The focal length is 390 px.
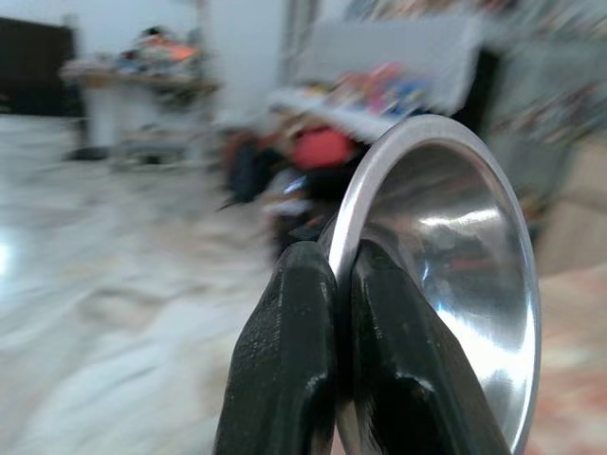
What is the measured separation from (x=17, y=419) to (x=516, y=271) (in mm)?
1103

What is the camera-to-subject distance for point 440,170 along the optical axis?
0.459 ft

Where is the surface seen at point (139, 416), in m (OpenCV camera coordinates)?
(-0.392, 0.444, 0.887)

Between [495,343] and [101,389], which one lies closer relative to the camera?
[495,343]

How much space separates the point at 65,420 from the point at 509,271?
40.98 inches

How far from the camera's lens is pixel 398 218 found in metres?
0.150

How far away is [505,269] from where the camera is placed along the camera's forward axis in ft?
0.536

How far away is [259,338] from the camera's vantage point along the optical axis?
2.47 inches

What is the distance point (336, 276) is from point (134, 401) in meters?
1.027

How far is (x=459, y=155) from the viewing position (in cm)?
13.5

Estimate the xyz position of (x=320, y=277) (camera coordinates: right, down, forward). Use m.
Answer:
(0.002, 0.010, 0.074)

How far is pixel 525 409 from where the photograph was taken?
152mm

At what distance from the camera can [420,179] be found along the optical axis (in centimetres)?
14.1

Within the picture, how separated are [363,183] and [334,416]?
0.052 metres

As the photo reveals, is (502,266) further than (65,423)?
No

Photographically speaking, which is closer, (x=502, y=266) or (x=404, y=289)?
(x=404, y=289)

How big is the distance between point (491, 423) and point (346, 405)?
26 mm

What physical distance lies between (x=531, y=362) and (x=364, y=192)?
12.4 cm

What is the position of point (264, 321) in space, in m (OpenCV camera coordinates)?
(-0.007, 0.016, 0.065)

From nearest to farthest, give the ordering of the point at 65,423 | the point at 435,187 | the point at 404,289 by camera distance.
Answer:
the point at 404,289 → the point at 435,187 → the point at 65,423

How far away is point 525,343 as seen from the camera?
160 millimetres

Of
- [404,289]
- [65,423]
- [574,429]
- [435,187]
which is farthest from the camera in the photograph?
[65,423]

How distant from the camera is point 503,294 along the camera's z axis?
16.4cm
